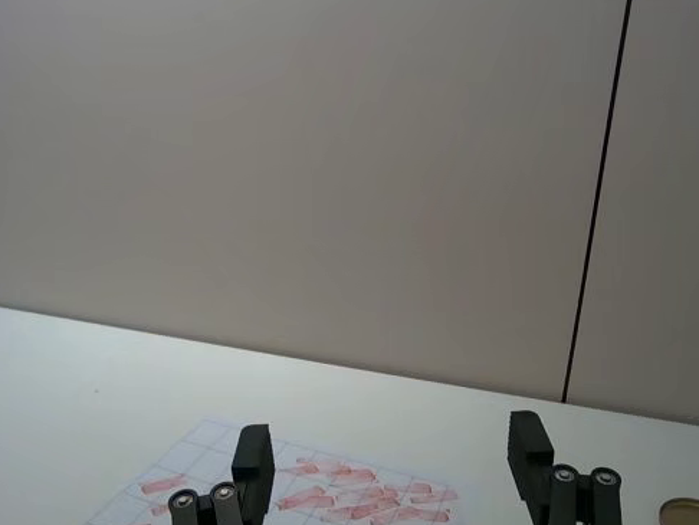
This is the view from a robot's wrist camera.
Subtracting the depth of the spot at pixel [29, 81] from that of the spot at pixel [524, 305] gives -0.119 meters.
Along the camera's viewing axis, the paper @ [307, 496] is 0.485 meters out.
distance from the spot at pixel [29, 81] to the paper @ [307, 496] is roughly 0.601 meters
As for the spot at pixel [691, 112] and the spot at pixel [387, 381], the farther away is the spot at pixel [387, 381].
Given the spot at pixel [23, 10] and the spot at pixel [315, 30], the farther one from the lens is the spot at pixel [23, 10].
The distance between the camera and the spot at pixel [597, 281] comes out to 0.564 meters.
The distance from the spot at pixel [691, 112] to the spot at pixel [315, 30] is 0.359 meters.
